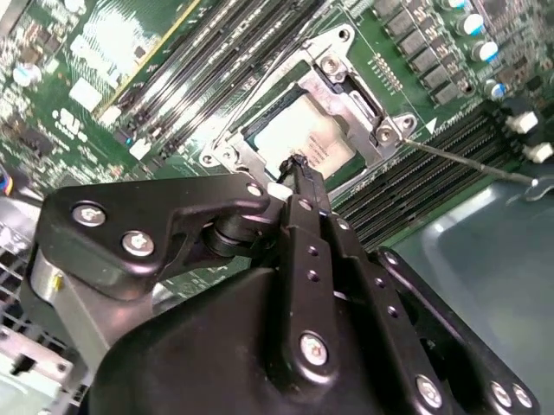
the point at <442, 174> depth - 7.6 inches
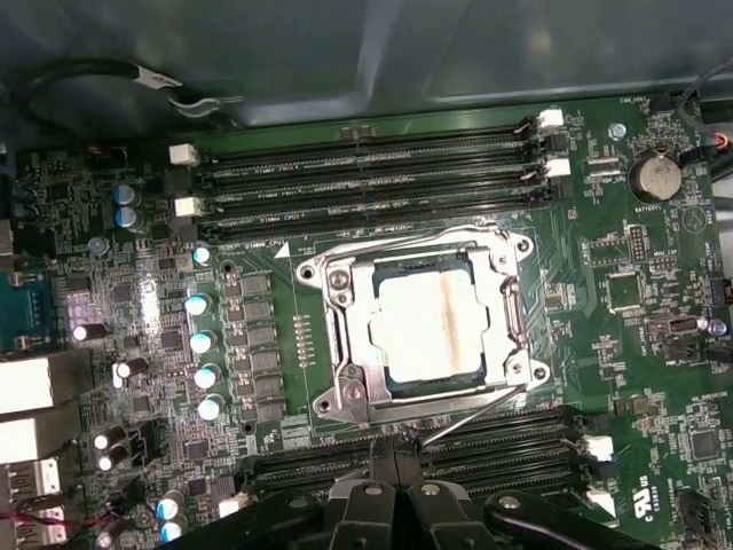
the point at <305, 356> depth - 7.5 inches
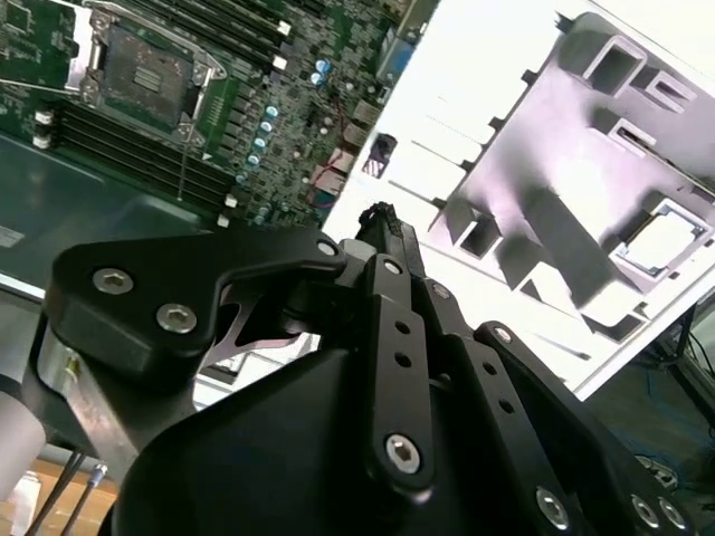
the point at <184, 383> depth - 2.9 inches
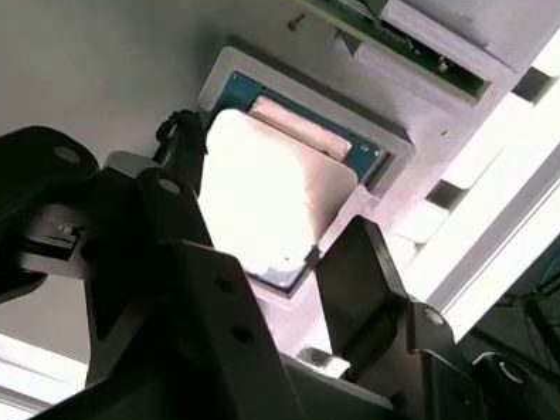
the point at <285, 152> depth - 5.9 inches
